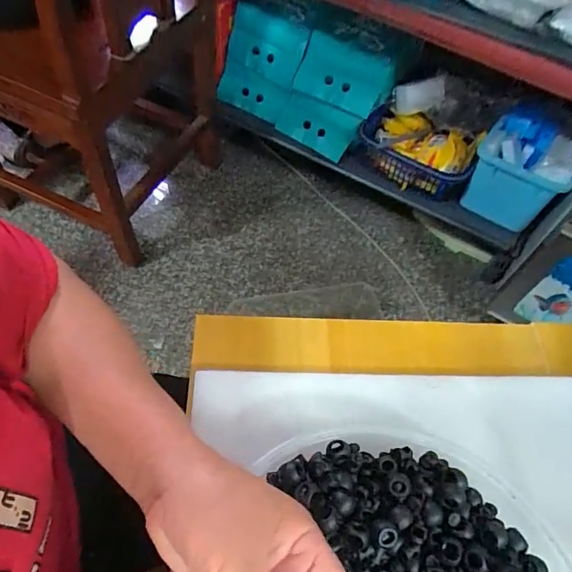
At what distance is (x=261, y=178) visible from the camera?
1.358m

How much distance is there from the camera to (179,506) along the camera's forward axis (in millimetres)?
192

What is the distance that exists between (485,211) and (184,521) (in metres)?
1.106

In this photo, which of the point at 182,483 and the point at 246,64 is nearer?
the point at 182,483

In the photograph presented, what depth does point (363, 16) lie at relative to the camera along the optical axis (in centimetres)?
111.0

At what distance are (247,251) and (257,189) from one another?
10.42 inches

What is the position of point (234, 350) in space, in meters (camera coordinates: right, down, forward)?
(-0.045, 0.057, 0.368)

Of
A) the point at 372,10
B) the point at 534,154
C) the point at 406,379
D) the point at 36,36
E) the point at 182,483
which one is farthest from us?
the point at 534,154

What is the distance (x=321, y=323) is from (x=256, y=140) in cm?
109.9

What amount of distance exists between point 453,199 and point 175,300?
0.721 m

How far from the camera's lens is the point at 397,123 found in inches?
47.19

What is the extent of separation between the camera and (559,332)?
42.2 cm

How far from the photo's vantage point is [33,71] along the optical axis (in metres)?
0.904

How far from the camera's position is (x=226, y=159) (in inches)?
55.42

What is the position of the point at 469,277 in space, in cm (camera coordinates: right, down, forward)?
(48.5, -1.6, 122.2)

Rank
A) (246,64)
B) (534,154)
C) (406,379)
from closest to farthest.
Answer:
1. (406,379)
2. (534,154)
3. (246,64)

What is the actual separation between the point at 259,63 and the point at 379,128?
1.305ft

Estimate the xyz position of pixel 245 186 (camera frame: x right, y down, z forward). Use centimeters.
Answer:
(-12.7, -29.4, 134.5)

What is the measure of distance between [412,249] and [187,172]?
2.324 ft

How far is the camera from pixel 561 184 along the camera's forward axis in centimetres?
103.9

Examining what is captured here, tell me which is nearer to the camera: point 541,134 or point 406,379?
point 406,379

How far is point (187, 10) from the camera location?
1062mm

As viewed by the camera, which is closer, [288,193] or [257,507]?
[257,507]
